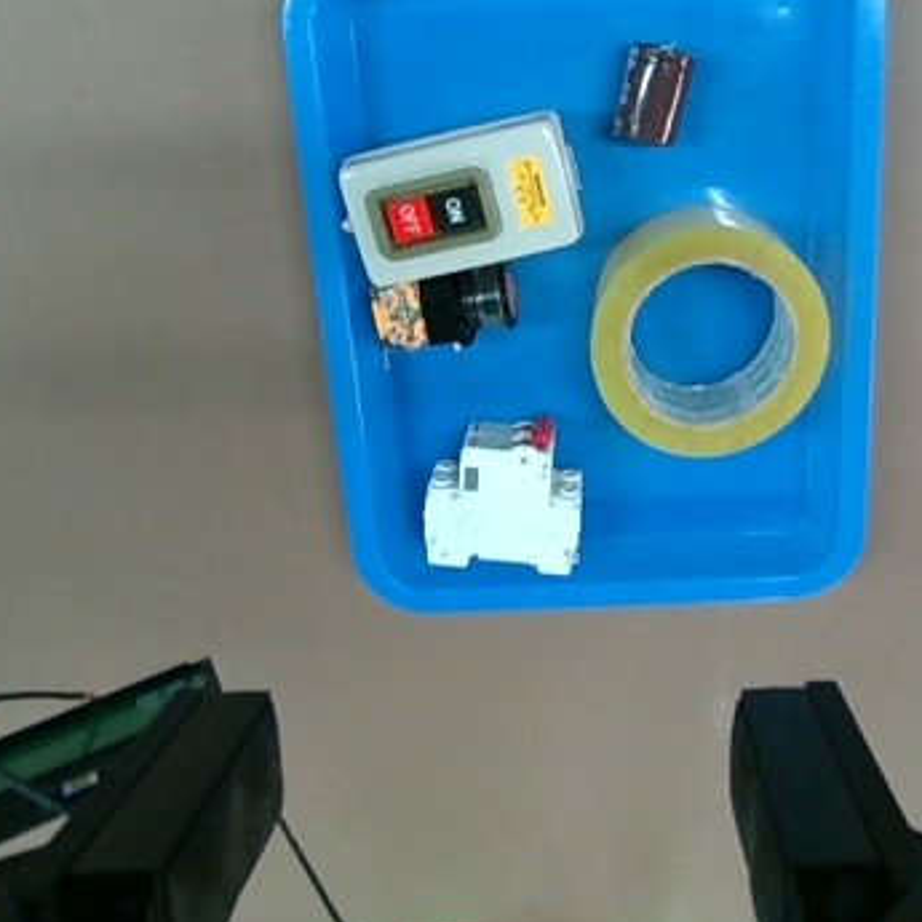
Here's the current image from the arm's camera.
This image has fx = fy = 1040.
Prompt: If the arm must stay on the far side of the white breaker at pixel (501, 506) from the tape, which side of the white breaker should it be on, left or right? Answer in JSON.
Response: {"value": "left"}

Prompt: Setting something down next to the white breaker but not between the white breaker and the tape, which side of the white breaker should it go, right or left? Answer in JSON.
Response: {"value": "left"}

